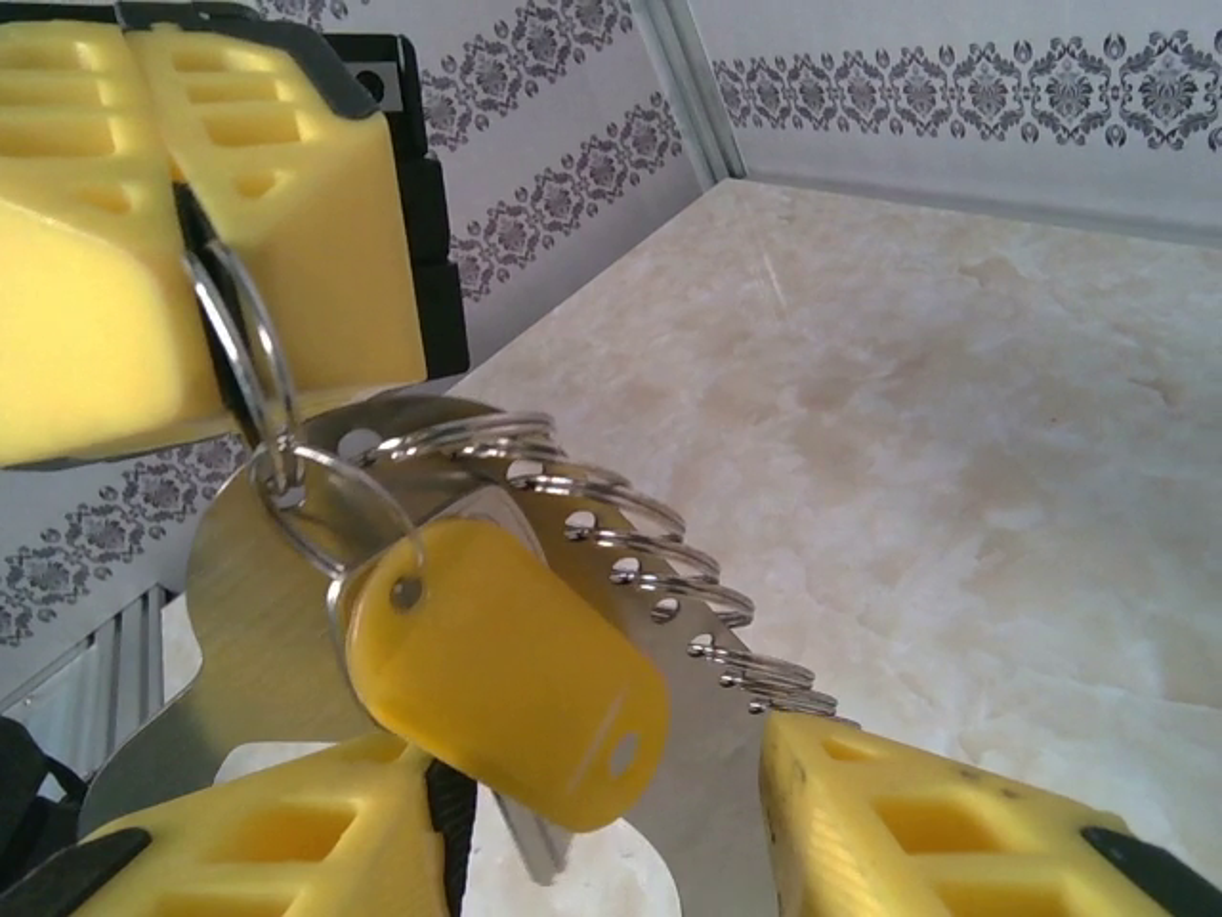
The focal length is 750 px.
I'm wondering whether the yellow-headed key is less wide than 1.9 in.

yes

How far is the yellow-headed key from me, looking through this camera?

approximately 3.2 in

